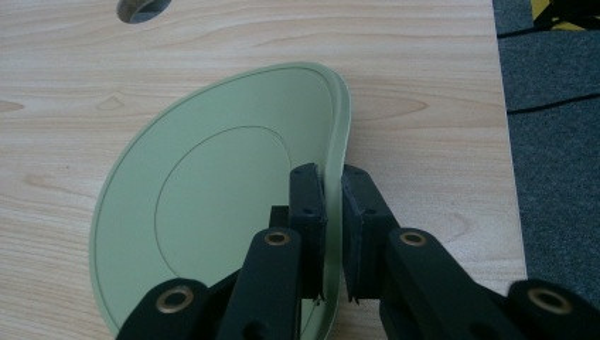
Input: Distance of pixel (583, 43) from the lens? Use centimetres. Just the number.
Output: 85.8
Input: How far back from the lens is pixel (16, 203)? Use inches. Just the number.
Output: 7.4
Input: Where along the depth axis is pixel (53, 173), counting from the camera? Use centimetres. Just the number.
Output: 19.2
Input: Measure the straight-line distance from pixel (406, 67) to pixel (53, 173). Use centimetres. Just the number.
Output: 22.7
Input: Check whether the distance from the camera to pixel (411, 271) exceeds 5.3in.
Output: No.
